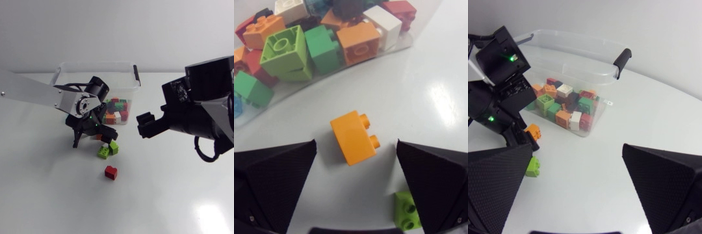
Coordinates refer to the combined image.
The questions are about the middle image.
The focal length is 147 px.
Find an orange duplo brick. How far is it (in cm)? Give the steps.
Pixel: (353, 137)
Edges: (345, 113), (366, 158)
Size in pixels = √((366 - 345)² + (158 - 113)²) = 50 px
True size ≈ 3.1 cm
Depth = focal length × true size / size in pixels = 147 × 3.1 / 50 = 9.1 cm
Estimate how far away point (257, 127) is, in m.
0.127
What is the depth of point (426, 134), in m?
0.117
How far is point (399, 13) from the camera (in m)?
0.083
